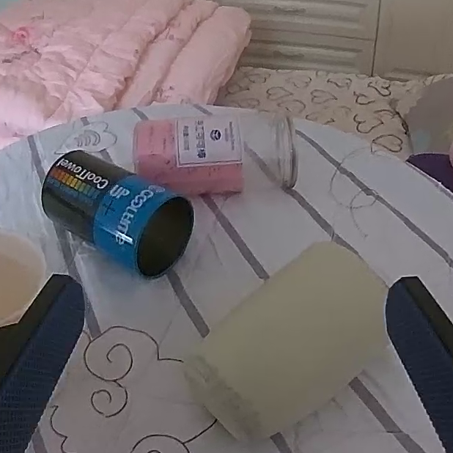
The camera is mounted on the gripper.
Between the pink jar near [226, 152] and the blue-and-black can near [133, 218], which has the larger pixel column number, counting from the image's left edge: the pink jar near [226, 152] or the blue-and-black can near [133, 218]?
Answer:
The pink jar
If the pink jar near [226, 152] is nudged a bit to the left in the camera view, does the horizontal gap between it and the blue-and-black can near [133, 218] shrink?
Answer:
Yes
